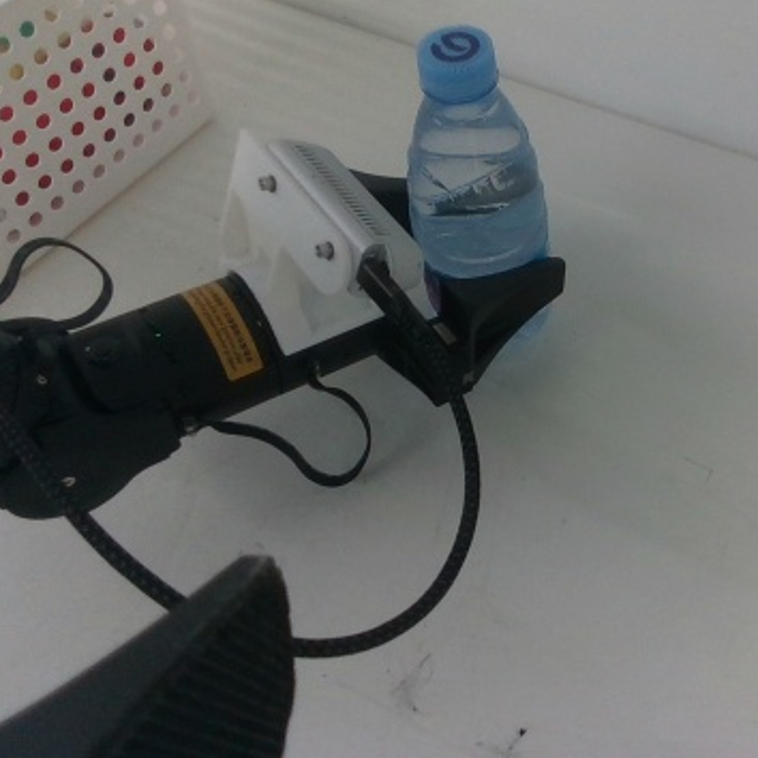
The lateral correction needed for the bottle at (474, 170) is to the left.
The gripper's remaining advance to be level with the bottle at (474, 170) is 31 cm.
